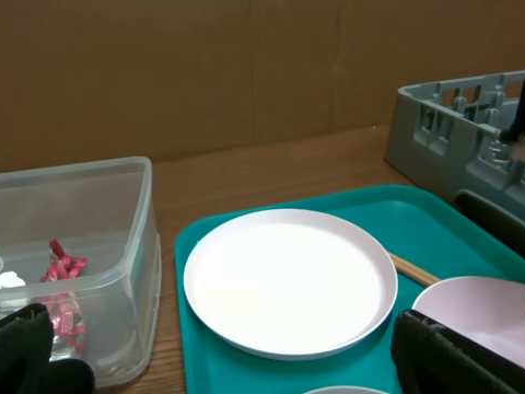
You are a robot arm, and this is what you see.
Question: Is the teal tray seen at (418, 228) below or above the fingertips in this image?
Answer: above

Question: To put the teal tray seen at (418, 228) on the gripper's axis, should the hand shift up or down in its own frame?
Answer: down

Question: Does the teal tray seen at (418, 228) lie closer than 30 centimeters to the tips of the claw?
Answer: no

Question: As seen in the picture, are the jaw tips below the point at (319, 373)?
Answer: no

